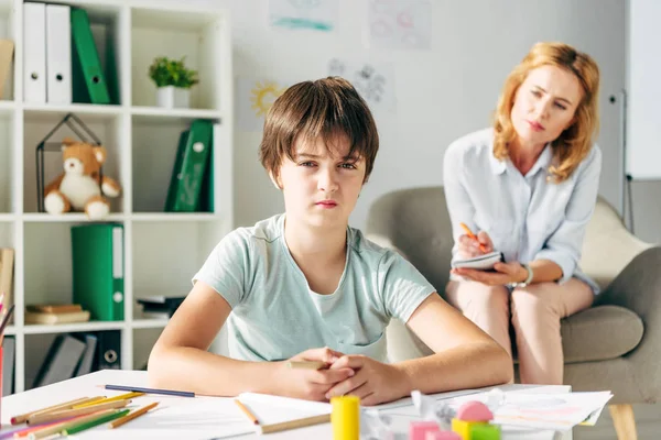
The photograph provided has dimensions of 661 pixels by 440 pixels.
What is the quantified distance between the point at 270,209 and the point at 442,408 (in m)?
2.30

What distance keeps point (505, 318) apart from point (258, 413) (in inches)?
48.3

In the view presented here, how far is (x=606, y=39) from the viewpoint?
3.65 meters

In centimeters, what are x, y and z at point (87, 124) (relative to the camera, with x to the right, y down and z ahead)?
(-83, -32, 274)

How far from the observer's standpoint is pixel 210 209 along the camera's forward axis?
8.66 ft

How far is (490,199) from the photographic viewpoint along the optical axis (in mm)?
2234

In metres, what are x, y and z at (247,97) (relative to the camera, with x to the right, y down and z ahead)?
(-0.31, -0.46, 2.99)

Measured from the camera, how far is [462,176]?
2240mm

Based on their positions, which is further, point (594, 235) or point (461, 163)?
point (594, 235)

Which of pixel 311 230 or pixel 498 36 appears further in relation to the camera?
pixel 498 36

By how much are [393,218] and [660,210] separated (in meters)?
1.79

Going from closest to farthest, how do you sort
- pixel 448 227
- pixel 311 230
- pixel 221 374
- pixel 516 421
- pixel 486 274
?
pixel 516 421 → pixel 221 374 → pixel 311 230 → pixel 486 274 → pixel 448 227

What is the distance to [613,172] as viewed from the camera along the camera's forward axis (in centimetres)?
366

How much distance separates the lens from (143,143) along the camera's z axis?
2.83m

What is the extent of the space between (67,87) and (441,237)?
1246 millimetres

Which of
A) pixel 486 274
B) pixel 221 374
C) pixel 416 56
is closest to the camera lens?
pixel 221 374

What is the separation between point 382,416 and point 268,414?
6.4 inches

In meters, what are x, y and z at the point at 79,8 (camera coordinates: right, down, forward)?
(-0.78, -0.66, 2.50)

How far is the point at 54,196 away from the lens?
7.98ft

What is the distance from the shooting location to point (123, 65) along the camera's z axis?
2.53 meters

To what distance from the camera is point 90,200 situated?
8.03ft

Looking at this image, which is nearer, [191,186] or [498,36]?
[191,186]

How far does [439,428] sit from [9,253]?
198cm
